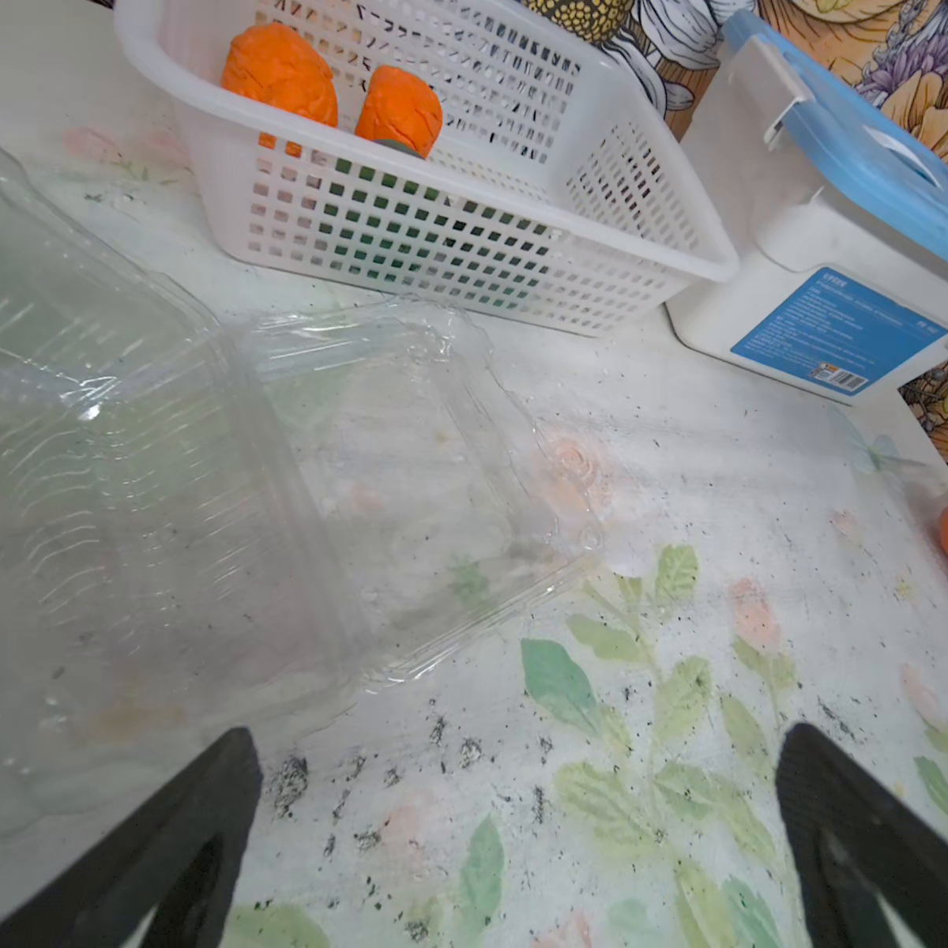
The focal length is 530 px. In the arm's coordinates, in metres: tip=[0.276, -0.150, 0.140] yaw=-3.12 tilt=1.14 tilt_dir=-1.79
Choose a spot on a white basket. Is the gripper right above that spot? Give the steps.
White basket: at (555, 222)
Going straight down, the gripper lands at: (360, 813)
Gap right in the image ≈ 0.041 m
Gap up in the image ≈ 0.248 m
Image right, in the arm's axes = (cos(yaw), sin(yaw)) = (cos(-3.12), sin(-3.12)) = (-1.000, -0.022)
Image up, in the arm's axes = (-sin(yaw), cos(yaw)) = (0.022, -1.000)
Move = gap right * image right + gap up * image up = 0.041 * (-1.000, -0.022) + 0.248 * (0.022, -1.000) = (-0.036, -0.249) m
New position = tip + move = (0.276, -0.150) + (-0.036, -0.249) = (0.240, -0.399) m
Distance to move = sqrt((-0.036)^2 + (-0.249)^2) = 0.252 m
Lined up (within 0.02 m)? 0.252 >= 0.02, so no
